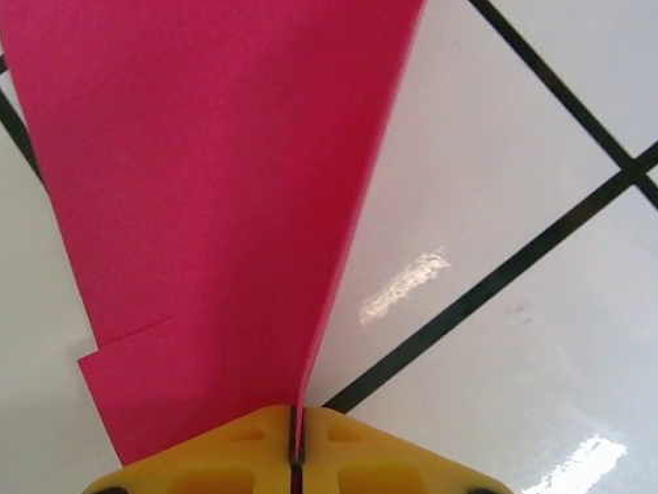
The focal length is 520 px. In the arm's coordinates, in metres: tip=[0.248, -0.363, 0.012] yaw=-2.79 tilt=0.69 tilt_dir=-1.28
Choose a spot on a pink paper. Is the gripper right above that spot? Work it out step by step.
Pink paper: pixel (206, 72)
Where the gripper would land: (296, 429)
Error right in the image ≈ -0.018 m
Error up in the image ≈ 0.072 m
Image right, in the arm's axes = (cos(yaw), sin(yaw)) = (cos(-2.79), sin(-2.79)) = (-0.939, -0.344)
Image up, in the arm's axes = (-sin(yaw), cos(yaw)) = (0.344, -0.939)
Move = error right × image right + error up × image up = -0.018 × (-0.939, -0.344) + 0.072 × (0.344, -0.939) = (0.042, -0.061) m
New position = tip + move = (0.248, -0.363) + (0.042, -0.061) = (0.290, -0.424) m
Length of the move = √(0.042² + (-0.061)²) = 0.074 m
Lined up (within 0.02 m)? 0.074 ≥ 0.02, so no
